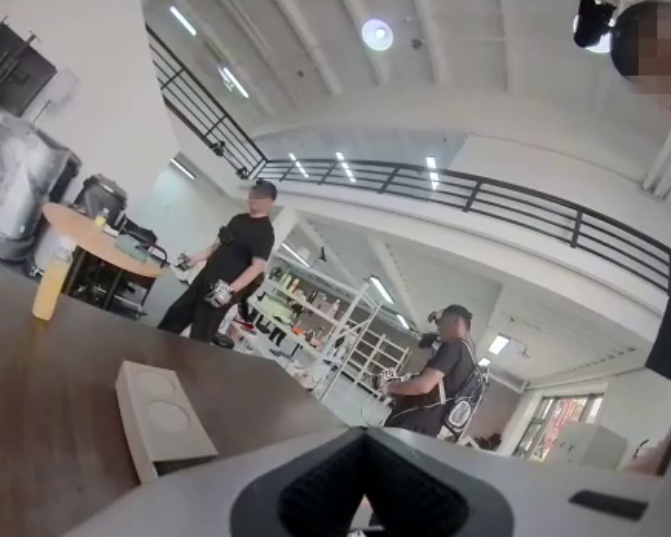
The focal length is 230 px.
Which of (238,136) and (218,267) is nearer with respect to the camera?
(218,267)

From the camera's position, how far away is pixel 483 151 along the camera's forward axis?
279.0cm

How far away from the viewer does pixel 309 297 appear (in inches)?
114.62

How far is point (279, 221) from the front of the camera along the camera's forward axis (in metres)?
3.653

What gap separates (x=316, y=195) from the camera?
11.392 feet

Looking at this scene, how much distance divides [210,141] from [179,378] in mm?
5241

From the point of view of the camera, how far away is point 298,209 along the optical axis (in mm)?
3602

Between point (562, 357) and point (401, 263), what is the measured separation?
3.136 meters

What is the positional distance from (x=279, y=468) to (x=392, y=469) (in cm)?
4.5

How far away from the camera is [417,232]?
2.461 meters

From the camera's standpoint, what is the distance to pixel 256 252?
5.676 feet

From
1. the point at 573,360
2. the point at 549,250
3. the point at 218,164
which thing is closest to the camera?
the point at 549,250

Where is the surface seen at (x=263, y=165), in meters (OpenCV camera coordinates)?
(-1.639, -2.341, 5.158)

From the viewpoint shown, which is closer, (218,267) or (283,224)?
(218,267)

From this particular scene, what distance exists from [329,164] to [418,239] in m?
2.514

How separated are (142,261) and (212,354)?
1155 mm

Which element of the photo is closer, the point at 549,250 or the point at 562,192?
the point at 549,250

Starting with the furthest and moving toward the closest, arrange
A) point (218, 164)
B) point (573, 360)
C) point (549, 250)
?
point (218, 164), point (573, 360), point (549, 250)

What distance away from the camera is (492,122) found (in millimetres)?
2821

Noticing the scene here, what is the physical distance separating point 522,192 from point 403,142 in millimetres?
2204

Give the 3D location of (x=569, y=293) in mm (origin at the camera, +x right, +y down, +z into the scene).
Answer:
(2016, 132, 1450)

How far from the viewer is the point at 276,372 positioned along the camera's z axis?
3.321 feet

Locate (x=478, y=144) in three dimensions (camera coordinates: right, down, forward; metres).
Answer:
(1.996, -1.876, 2.902)
